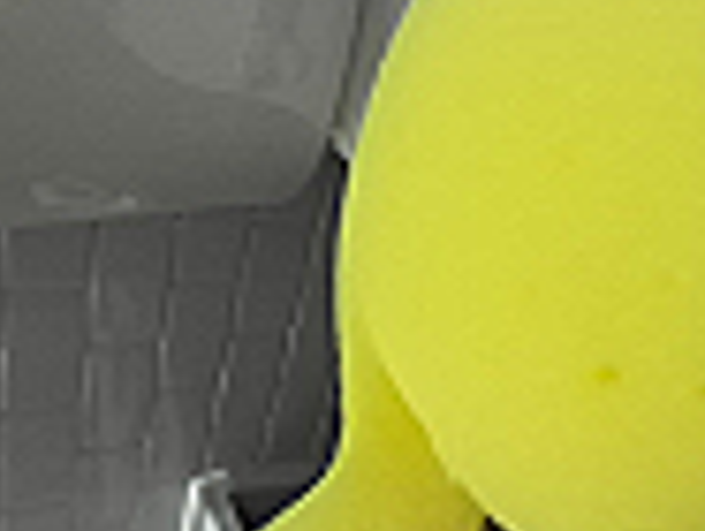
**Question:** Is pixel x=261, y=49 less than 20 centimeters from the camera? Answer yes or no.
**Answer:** no

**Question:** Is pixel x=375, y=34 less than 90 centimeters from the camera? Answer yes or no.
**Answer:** yes

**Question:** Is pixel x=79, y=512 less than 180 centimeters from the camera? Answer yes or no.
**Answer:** yes

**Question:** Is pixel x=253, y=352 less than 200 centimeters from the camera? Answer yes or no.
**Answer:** yes

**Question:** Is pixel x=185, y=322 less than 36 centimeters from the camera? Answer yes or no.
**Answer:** no

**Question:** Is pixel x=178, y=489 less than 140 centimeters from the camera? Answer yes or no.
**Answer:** yes

